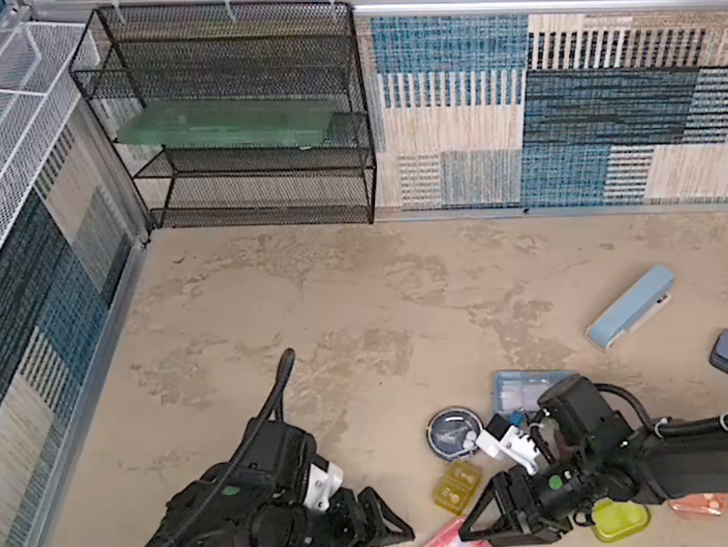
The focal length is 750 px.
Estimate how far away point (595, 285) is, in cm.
114.0
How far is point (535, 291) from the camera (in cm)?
114.2
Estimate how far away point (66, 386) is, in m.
1.050
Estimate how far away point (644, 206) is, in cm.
127.6
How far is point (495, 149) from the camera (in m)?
1.186
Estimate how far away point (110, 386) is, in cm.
103.9
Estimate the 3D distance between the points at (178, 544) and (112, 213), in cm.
79.8
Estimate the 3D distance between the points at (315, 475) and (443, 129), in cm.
56.6
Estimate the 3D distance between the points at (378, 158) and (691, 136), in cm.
49.4
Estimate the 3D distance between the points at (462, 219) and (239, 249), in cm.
36.2
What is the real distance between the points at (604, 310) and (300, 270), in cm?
47.2
